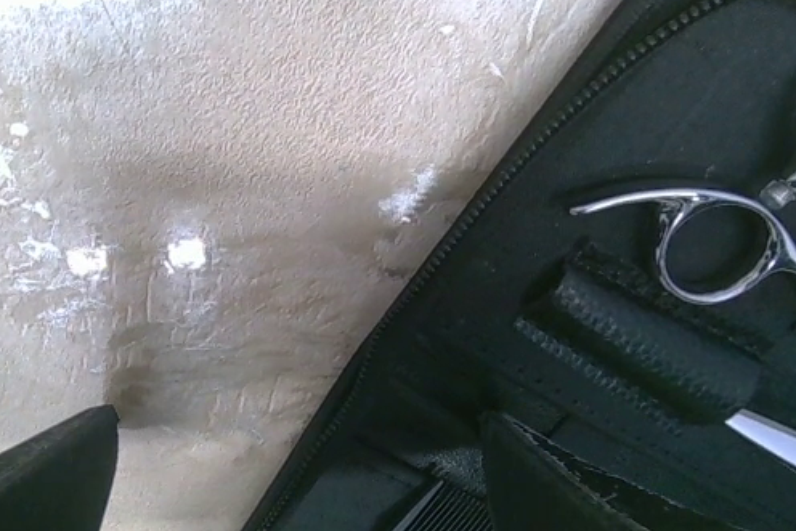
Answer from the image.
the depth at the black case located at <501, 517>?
About 13.0 cm

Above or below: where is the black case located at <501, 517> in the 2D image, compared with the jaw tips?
Below

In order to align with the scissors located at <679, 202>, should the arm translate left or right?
Right

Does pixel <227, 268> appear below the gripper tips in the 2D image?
No

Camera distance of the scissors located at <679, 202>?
About 11.4 cm

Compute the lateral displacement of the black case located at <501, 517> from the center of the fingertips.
Right by 4.3 cm

